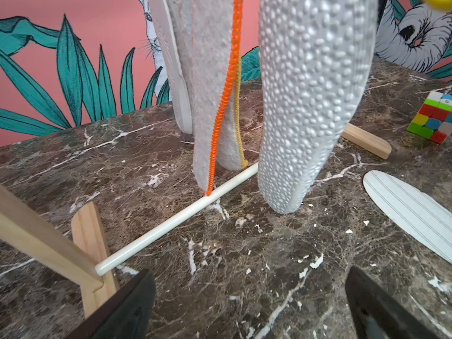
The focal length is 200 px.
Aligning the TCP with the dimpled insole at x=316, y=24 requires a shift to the right.
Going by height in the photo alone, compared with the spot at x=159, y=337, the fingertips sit higher.
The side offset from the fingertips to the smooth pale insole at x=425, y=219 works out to 22.6 centimeters right.
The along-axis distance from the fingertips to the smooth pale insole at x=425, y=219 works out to 13.8 centimeters.
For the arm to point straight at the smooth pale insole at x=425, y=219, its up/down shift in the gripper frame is 8.9 centimeters down.
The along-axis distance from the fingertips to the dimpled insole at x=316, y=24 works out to 6.1 centimeters.
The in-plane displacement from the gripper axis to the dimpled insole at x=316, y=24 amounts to 3.5 centimeters right and 10.0 centimeters up.
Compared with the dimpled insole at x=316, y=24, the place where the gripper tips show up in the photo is lower.
